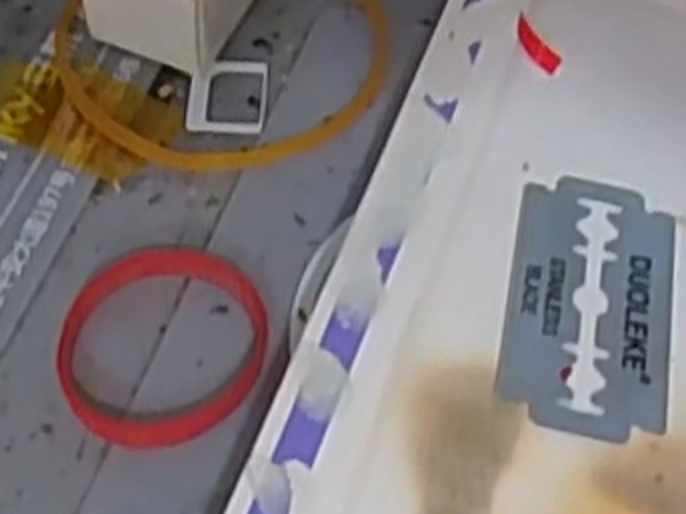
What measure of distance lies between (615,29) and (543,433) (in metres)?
0.08

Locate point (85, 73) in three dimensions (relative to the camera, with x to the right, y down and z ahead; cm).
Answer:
(-4.2, -3.0, 19.5)

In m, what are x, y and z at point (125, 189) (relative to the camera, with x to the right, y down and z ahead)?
(-0.033, -0.010, 0.182)

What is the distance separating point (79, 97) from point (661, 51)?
0.09 m

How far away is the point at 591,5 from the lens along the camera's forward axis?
0.652 ft

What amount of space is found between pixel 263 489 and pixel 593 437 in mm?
43

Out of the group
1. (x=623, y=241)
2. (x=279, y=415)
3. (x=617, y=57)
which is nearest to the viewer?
(x=279, y=415)

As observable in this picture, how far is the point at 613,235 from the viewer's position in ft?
0.56

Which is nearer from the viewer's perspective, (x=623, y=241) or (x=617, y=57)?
(x=623, y=241)

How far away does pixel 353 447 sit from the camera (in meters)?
0.15

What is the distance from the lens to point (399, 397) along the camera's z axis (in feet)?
0.49

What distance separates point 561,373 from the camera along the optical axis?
156mm

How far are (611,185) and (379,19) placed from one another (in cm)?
5.5

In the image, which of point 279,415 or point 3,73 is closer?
point 279,415

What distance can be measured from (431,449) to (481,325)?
0.065 ft

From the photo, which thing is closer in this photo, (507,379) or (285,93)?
(507,379)

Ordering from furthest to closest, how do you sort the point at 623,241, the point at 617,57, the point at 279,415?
1. the point at 617,57
2. the point at 623,241
3. the point at 279,415

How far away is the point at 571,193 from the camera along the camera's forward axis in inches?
6.89

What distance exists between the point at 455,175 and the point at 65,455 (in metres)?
0.07

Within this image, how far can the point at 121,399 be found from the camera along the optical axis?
0.530 feet

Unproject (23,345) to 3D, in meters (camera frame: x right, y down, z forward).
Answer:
(-0.045, 0.012, 0.165)

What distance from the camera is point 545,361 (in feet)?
0.52

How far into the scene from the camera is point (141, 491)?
0.500ft
